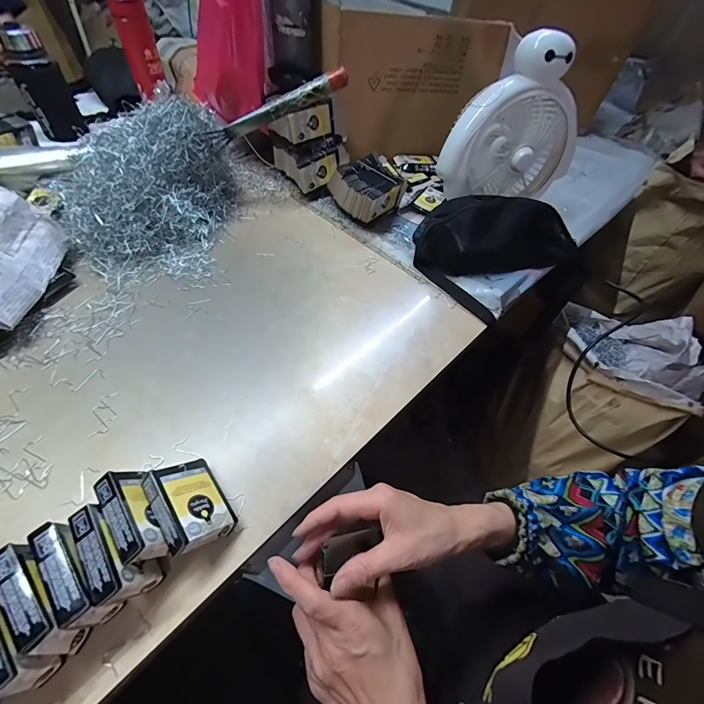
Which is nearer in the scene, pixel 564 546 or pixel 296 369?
pixel 564 546

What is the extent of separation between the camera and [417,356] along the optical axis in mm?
466

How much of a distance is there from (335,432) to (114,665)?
0.253 m

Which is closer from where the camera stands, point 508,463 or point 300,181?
point 300,181

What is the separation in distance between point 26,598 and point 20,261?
410 millimetres

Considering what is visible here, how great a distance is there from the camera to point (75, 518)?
0.863ft

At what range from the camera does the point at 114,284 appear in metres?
0.484

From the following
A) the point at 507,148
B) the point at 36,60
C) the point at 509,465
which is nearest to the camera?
the point at 507,148

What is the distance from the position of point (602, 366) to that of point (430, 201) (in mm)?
508

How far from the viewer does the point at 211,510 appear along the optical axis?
0.301 m

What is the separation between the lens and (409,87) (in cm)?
69.2

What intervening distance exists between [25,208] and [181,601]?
522 mm

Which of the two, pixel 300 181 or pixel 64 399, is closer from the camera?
pixel 64 399

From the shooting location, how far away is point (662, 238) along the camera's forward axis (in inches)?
34.55

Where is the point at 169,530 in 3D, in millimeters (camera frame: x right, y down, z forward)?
(-148, 145, 274)

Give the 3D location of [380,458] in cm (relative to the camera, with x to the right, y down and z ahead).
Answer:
(8.7, 32.4, 103.4)

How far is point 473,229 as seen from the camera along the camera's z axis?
55.3 centimetres

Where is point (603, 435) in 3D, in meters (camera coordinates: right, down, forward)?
(0.580, 0.192, 0.782)

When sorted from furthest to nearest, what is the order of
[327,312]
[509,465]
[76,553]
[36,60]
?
[509,465] > [36,60] > [327,312] > [76,553]

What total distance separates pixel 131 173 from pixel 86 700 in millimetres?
571

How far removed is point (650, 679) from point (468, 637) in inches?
10.58

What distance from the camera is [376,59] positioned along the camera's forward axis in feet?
2.080

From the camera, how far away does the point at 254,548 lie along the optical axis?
0.309 metres
